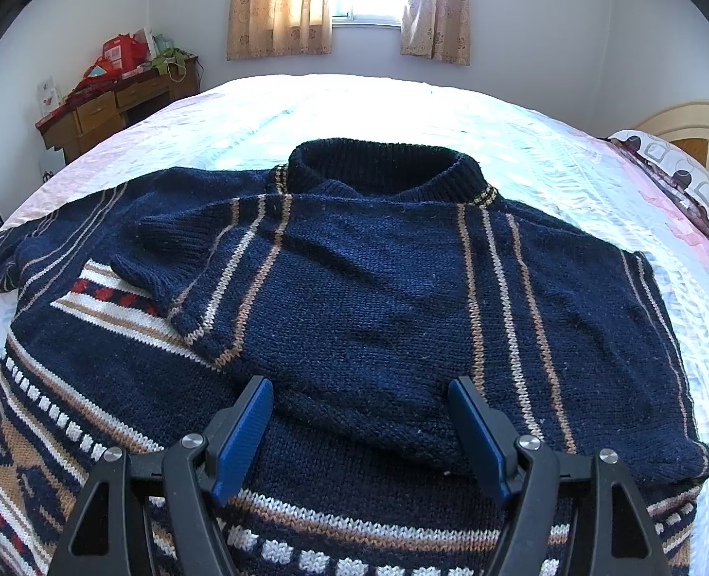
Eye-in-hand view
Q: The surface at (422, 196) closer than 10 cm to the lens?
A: nope
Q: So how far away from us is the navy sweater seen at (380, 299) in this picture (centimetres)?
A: 13.2 cm
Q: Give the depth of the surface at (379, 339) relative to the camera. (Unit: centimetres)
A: 12.0 cm
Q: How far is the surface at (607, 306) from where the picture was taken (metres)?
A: 0.134 m
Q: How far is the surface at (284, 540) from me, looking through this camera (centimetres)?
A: 6.7 cm
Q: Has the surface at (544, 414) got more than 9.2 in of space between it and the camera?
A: nope
